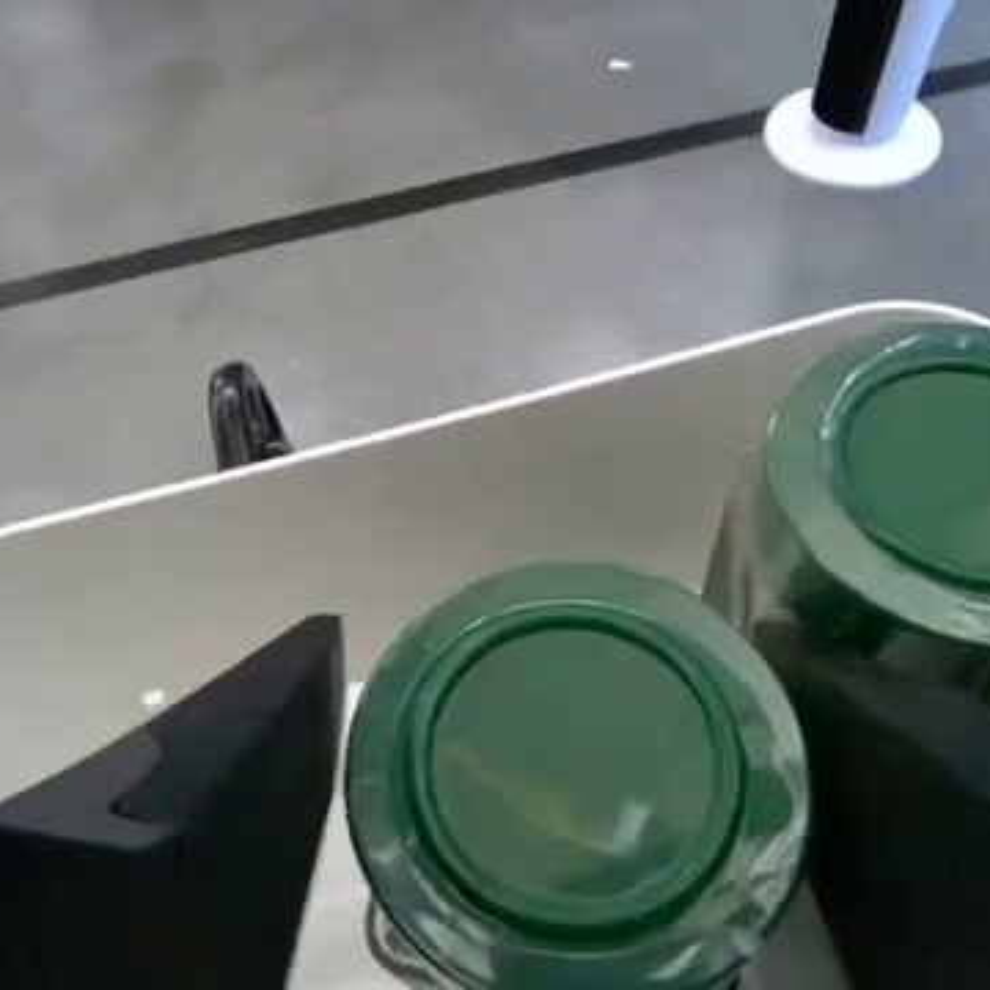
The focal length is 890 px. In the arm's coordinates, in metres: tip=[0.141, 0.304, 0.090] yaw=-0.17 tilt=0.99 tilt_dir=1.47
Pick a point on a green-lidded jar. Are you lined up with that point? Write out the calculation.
Green-lidded jar: pixel (576, 749)
Spot straight below the gripper: (527, 659)
Error right in the image: about 0.004 m
Error up in the image: about -0.021 m
Image right, in the arm's axes = (cos(yaw), sin(yaw)) = (cos(-0.17), sin(-0.17)) = (0.986, -0.169)
Image up, in the arm's axes = (-sin(yaw), cos(yaw)) = (0.169, 0.986)
Move = error right * image right + error up * image up = 0.004 * (0.986, -0.169) + (-0.021) * (0.169, 0.986) = (0.000, -0.021) m
New position = tip + move = (0.141, 0.304) + (0.000, -0.021) = (0.141, 0.283) m
Length of the move = sqrt(0.000^2 + (-0.021)^2) = 0.021 m
Lined up (within 0.02 m)? 0.021 >= 0.02, so no
